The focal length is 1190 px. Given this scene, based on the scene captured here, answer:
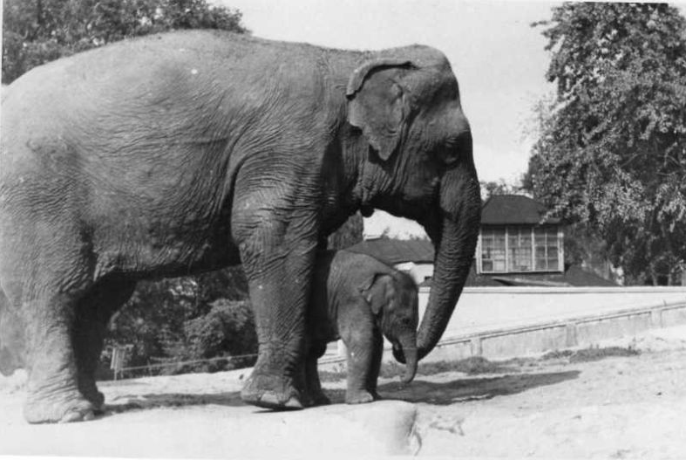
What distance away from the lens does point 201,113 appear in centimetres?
1177

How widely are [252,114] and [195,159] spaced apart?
71 centimetres

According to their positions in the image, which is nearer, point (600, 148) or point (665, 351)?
point (665, 351)

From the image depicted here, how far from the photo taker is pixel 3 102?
12337 millimetres

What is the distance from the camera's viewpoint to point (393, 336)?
1190 centimetres

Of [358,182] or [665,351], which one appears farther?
[665,351]

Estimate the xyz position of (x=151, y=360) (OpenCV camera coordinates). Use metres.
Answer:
(-4.96, 3.36, 30.83)

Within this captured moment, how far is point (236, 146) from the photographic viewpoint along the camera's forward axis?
11797mm

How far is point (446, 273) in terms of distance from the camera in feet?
40.3

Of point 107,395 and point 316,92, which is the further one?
point 107,395

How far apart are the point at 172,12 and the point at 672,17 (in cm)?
1021

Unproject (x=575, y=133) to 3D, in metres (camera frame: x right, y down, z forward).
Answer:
(4.96, -2.04, 25.39)

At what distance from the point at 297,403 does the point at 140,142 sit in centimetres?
299

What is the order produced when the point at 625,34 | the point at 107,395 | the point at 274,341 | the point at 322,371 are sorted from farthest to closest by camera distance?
the point at 625,34, the point at 322,371, the point at 107,395, the point at 274,341

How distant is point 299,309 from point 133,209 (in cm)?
192

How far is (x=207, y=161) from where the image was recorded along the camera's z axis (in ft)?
38.7

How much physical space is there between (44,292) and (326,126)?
3.21m

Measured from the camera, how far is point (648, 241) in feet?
86.1

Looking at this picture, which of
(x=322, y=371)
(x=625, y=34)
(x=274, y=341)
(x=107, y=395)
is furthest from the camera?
(x=625, y=34)

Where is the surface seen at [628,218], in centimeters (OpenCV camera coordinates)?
(599, -24, 2497)

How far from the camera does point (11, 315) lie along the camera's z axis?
14306 millimetres

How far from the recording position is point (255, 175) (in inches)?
460

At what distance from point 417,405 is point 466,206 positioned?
2085 mm
